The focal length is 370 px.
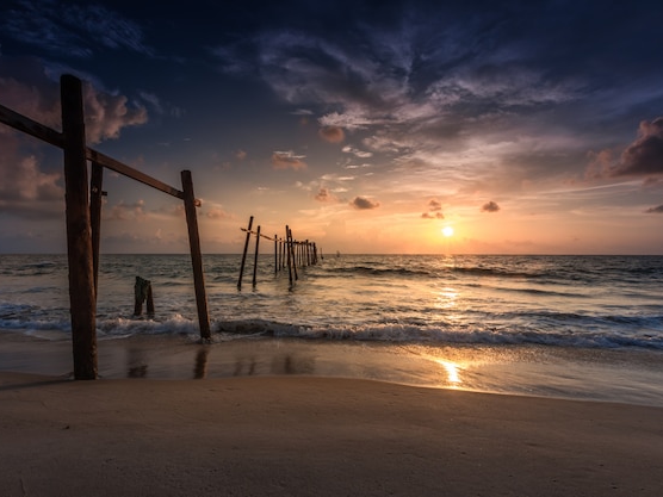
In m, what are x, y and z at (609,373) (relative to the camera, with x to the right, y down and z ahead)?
(4.32, 1.96, 5.88)

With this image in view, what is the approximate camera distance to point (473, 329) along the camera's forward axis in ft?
29.3

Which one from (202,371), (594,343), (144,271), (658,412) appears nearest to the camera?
(658,412)

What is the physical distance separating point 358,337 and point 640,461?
567 centimetres

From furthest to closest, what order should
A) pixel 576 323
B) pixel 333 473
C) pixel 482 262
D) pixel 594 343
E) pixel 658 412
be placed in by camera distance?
pixel 482 262 → pixel 576 323 → pixel 594 343 → pixel 658 412 → pixel 333 473

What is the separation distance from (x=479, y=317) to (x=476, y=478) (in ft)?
33.3

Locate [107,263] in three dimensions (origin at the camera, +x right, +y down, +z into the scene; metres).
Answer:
(-34.26, 2.46, 55.12)

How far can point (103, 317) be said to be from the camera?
10.5m

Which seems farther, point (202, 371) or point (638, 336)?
point (638, 336)

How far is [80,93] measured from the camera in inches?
172

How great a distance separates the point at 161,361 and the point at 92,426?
10.6 ft

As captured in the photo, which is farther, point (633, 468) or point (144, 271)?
point (144, 271)

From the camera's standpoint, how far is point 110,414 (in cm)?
312

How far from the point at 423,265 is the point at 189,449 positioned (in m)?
63.9

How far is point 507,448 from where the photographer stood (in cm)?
275

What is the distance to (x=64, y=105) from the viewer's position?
4272mm

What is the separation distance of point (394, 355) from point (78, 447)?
5.10 meters

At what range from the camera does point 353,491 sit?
2.04m

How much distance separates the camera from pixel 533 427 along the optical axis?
130 inches

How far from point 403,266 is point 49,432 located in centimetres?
5660

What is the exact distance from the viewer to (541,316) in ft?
39.1

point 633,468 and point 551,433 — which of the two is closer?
point 633,468

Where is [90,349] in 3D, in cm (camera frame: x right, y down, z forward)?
(-299, 126, 445)
